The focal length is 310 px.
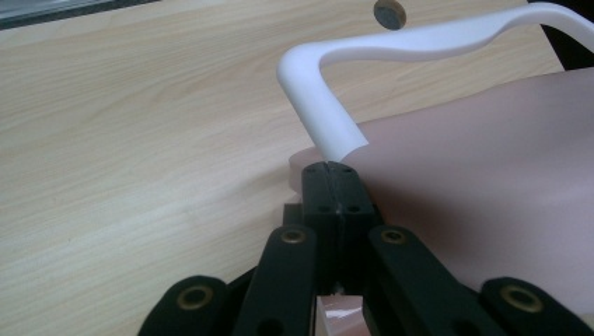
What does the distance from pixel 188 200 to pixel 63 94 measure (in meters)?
0.163

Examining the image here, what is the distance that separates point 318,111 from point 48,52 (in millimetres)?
332

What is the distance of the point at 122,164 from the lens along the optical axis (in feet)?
0.988

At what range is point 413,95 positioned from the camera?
39.2 cm

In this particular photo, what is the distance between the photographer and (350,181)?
9.5cm

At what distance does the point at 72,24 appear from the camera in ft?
1.033

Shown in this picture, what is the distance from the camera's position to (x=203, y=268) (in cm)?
30.0

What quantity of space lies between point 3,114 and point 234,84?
0.219 metres

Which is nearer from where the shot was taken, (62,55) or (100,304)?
(100,304)

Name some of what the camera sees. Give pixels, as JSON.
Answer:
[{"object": "white carry handle", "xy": [329, 119]}]

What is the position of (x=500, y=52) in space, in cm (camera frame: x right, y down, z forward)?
(29.8, -16.9, 44.1)

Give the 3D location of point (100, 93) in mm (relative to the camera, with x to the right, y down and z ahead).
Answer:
(-202, -77, 309)

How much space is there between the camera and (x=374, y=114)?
0.375 metres

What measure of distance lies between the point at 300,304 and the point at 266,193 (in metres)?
0.276

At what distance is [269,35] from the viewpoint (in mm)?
363

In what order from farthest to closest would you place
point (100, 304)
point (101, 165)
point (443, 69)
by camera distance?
point (443, 69), point (101, 165), point (100, 304)

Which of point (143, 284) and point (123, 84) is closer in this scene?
point (143, 284)

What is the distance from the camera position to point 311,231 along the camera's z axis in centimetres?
7.5
